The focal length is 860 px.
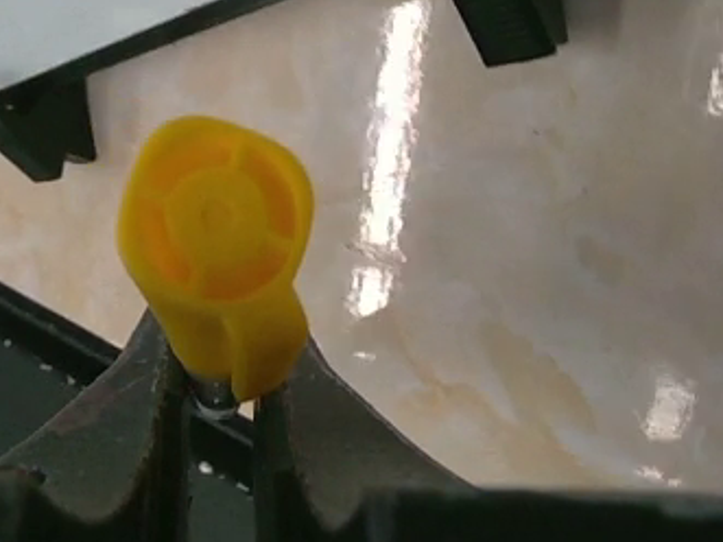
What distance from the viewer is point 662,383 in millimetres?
174

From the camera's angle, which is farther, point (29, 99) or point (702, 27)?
point (29, 99)

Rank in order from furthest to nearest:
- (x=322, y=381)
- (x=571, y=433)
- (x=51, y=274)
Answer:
(x=51, y=274) > (x=571, y=433) > (x=322, y=381)

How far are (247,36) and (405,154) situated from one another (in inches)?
2.10

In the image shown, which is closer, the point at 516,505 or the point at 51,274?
the point at 516,505

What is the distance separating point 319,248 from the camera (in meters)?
0.213

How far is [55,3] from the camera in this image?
19.8 cm

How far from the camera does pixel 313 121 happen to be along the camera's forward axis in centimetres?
20.6

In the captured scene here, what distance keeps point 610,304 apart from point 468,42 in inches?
2.36

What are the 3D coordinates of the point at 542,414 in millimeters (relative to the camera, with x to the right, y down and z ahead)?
(38, 30, 190)

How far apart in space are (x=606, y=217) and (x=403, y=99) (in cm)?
5.0

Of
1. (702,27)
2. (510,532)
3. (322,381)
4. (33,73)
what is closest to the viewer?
(510,532)

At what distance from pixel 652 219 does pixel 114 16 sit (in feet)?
0.415

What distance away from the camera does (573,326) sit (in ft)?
0.595

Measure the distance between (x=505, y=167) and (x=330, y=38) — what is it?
5.2 centimetres

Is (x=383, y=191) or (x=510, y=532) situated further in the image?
(x=383, y=191)

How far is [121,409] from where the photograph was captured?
0.094m

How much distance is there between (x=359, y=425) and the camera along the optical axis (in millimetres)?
92

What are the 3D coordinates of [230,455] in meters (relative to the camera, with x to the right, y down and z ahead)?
(-0.037, 0.052, 0.245)

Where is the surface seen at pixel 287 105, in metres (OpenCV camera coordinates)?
(-0.018, -0.041, 0.209)

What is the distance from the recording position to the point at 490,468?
7.87 inches

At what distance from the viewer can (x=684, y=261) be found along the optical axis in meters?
0.166
